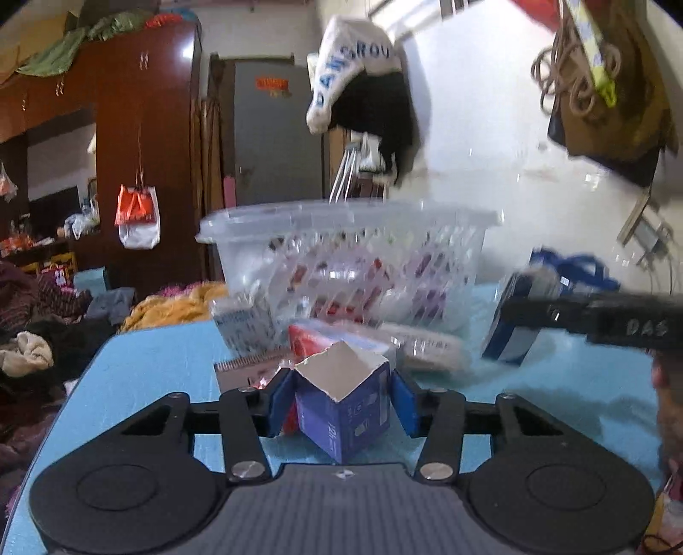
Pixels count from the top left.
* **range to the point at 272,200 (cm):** 255
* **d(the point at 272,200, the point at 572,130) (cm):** 243
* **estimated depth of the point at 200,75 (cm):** 207
